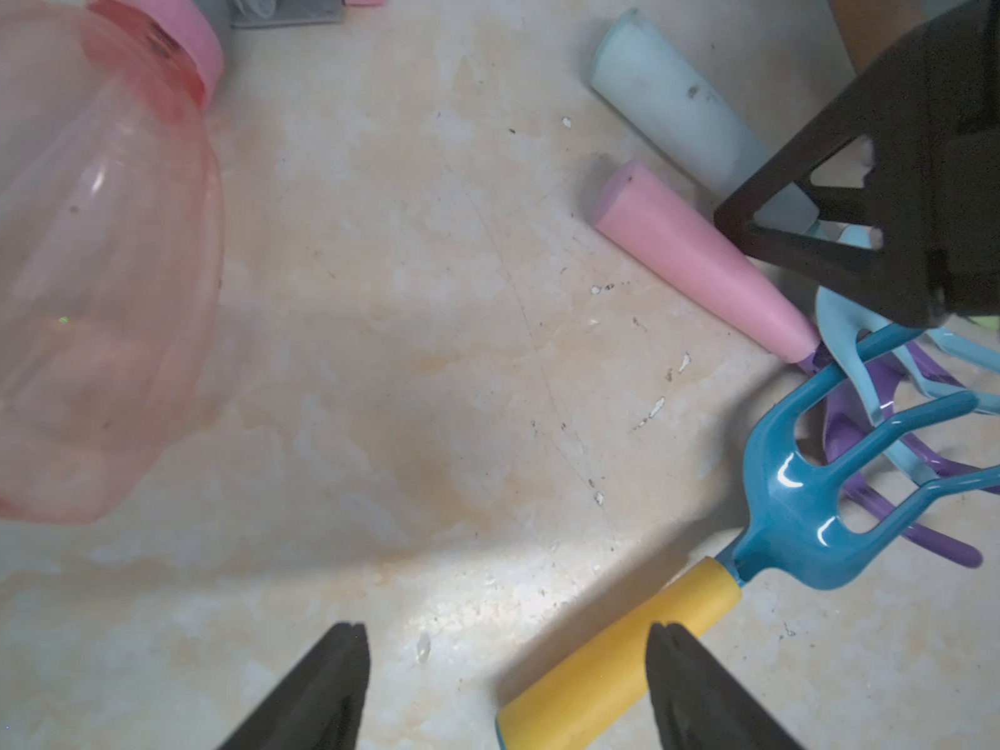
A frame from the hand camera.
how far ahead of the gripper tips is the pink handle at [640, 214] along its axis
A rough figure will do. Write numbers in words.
Ten centimetres

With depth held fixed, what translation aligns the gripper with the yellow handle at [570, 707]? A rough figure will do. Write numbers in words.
Three centimetres to the right / seven centimetres down

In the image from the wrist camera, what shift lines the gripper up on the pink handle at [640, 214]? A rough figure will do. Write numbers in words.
Five centimetres to the right / seven centimetres up

